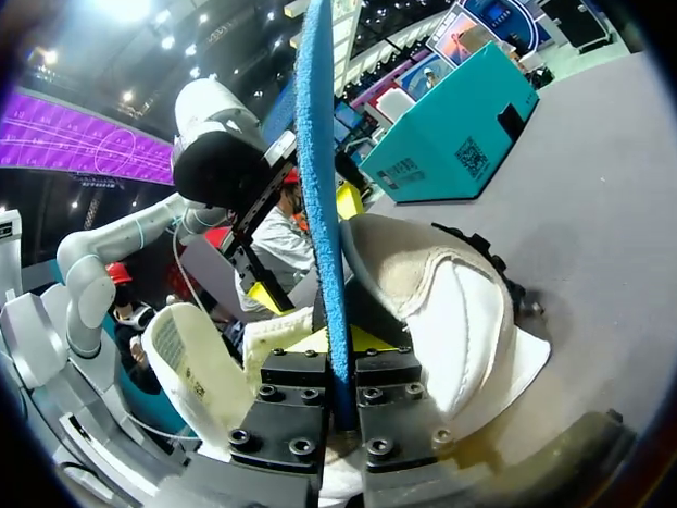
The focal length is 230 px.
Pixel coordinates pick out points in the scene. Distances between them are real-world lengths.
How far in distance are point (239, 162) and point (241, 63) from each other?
719.4 cm

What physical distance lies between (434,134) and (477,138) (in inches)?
2.76

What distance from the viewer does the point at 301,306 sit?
62.9 centimetres

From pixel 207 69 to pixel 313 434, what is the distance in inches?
272.35

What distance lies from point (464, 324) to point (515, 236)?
0.482 feet

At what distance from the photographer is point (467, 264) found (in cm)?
7.3

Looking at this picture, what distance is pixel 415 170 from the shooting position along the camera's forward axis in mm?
338

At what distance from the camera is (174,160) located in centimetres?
13.4

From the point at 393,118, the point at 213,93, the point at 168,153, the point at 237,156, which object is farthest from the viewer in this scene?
the point at 393,118

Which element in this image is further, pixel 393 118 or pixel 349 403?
pixel 393 118

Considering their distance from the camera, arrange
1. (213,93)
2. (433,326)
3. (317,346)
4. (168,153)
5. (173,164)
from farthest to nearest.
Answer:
(168,153), (213,93), (173,164), (317,346), (433,326)

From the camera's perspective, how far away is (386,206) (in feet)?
2.275

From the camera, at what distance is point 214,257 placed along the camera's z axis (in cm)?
480.8

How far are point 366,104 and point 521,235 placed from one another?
328.91 inches

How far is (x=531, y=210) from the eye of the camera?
5.92 inches

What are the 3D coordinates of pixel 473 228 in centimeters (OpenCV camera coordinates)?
(14.8, -2.6, 22.2)

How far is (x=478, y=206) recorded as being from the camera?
0.789 feet

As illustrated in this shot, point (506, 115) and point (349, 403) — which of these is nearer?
point (349, 403)

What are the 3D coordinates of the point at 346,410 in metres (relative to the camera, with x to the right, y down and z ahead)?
(0.003, 0.063, 0.077)

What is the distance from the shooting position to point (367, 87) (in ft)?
22.030

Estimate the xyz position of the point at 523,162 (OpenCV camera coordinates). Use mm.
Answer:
(229, -110, 200)

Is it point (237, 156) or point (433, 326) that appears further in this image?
point (237, 156)

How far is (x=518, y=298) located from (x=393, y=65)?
9.517 metres
